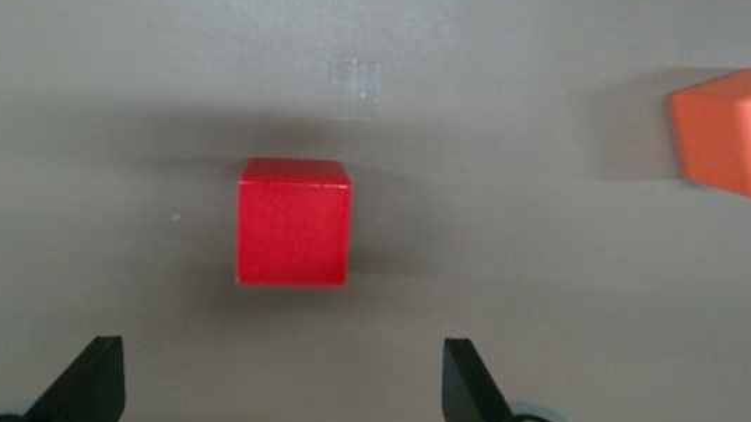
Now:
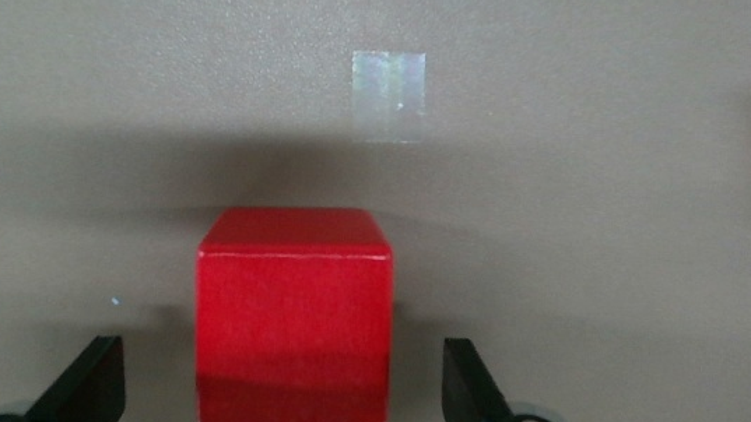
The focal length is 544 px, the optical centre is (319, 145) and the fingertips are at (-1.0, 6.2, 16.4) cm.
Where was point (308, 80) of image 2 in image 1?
[304, 77]
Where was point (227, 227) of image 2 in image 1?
[255, 166]
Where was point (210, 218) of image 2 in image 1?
[240, 163]
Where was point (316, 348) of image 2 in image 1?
[305, 238]
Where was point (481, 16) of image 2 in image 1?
[418, 38]
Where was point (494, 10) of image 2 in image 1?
[427, 35]
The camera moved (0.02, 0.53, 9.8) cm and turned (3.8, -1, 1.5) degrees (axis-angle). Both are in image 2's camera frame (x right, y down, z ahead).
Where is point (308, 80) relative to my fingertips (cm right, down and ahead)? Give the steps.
Same point in image 1: (304, 77)
Lens distortion: small
Without the rotation = (304, 77) rotated by (-3.8, 1, -1.5) degrees = (312, 114)
Disparity in y = 114 - 80 = 34 px
Pixels from centre = 114 - 145 = -31 px
Depth = (focal length × move down - pixels from centre × move ahead) / disparity = (544 × 0.53 - (-31) × 9.8) / 34 = (288.32 - (-303.8)) / 34 = 592.12 / 34 = 17.4 cm
Right of the camera = (x - centre x) × depth / focal length = (308 - 319) × 17.4 / 544 = -0.4 cm
Down from the camera = (y - centre y) × depth / focal length = (80 - 145) × 17.4 / 544 = -2.1 cm
Offset = (right, down, depth) - fingertips = (-0.4, -2.1, 17.4) - (-1.0, 6.2, 16.4) = (0.6, -8.3, 1.0) cm
Between the fingers? no
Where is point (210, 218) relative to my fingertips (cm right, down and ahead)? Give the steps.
Same point in image 1: (240, 163)
Lens distortion: small
Without the rotation = (240, 163) rotated by (-3.8, 1, -1.5) degrees = (250, 201)
Disparity in x = 250 - 210 = 40 px
Pixels from centre = 250 - 319 = -69 px
Depth = (focal length × move right - pixels from centre × move ahead) / disparity = (544 × 0.02 - (-69) × 9.8) / 40 = (10.88 - (-676.2)) / 40 = 687.08 / 40 = 17.2 cm
Right of the camera = (x - centre x) × depth / focal length = (210 - 319) × 17.2 / 544 = -3.4 cm
Down from the camera = (y - centre y) × depth / focal length = (218 - 145) × 17.2 / 544 = 2.3 cm
Offset = (right, down, depth) - fingertips = (-3.4, 2.3, 17.2) - (-1.0, 6.2, 16.4) = (-2.4, -3.9, 0.8) cm
Between the fingers? no
